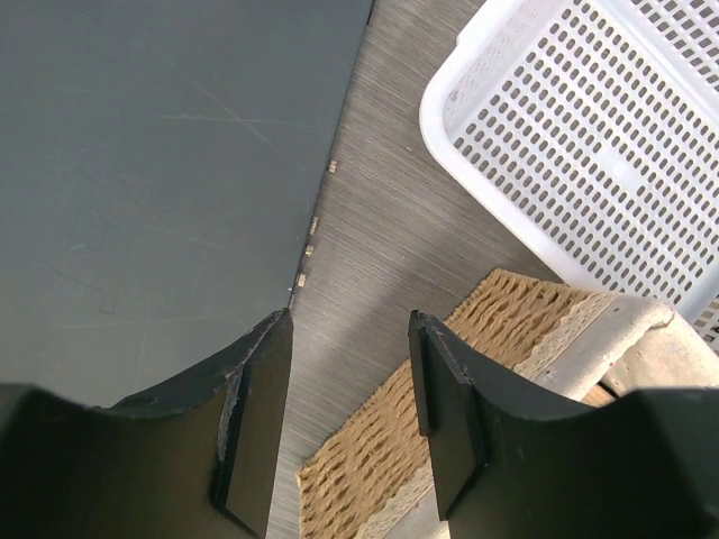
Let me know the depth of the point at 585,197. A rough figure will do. 15 in
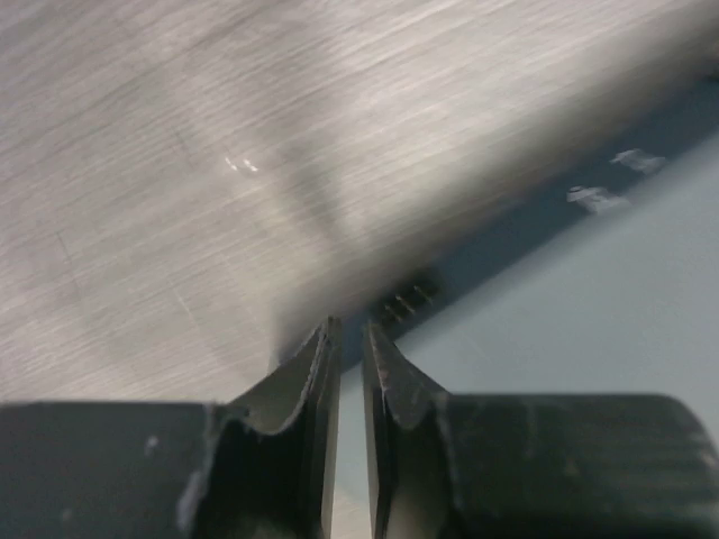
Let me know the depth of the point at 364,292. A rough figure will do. 7 in
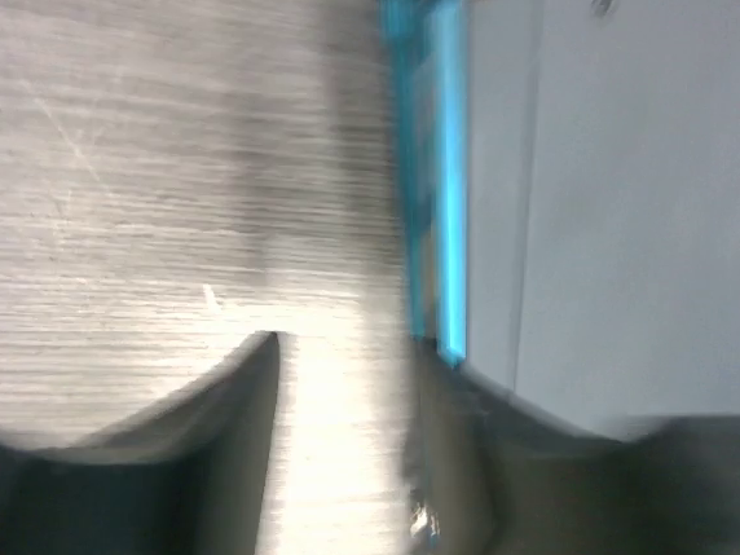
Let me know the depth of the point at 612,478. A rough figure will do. 2 in
